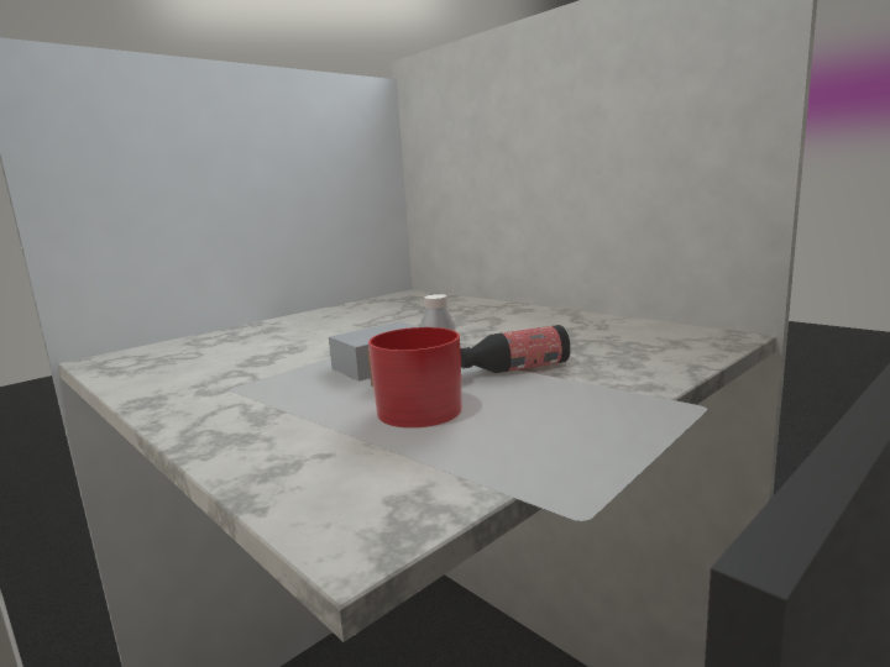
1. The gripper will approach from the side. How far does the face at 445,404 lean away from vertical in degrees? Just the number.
2
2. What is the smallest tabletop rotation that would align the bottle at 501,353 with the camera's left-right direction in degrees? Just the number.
18
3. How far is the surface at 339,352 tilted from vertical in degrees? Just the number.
0
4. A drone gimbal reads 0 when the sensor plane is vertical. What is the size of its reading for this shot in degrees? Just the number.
14
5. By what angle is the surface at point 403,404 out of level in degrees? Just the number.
88
